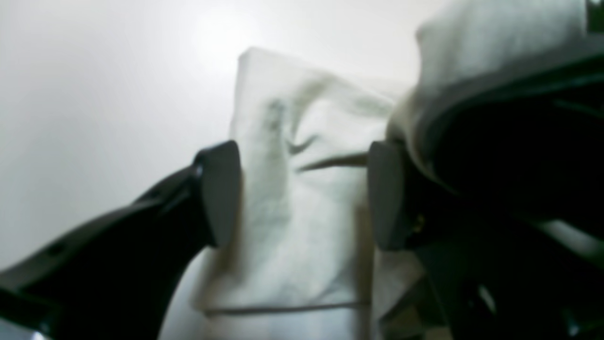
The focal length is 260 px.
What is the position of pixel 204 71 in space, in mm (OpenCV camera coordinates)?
(-63, -63, 158)

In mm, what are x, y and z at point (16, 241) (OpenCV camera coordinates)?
(-162, 38, 139)

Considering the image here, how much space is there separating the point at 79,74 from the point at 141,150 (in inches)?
2.15

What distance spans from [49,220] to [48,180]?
0.022 m

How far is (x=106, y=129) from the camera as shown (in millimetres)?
148

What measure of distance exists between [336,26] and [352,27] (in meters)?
0.011

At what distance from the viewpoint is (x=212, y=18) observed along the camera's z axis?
0.159m

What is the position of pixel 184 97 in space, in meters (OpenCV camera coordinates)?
(-0.075, -0.046, 0.156)

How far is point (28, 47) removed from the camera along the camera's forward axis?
141mm

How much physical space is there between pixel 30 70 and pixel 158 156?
8.3cm

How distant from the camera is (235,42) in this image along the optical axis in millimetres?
162

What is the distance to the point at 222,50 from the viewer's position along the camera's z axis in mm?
160

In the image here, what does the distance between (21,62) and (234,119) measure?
4.79 inches

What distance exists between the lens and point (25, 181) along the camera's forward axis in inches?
5.51

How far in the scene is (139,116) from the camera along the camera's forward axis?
0.152 metres

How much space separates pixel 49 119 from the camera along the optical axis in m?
0.143

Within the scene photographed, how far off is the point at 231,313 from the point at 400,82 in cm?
18.1

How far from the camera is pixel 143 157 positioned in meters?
0.152
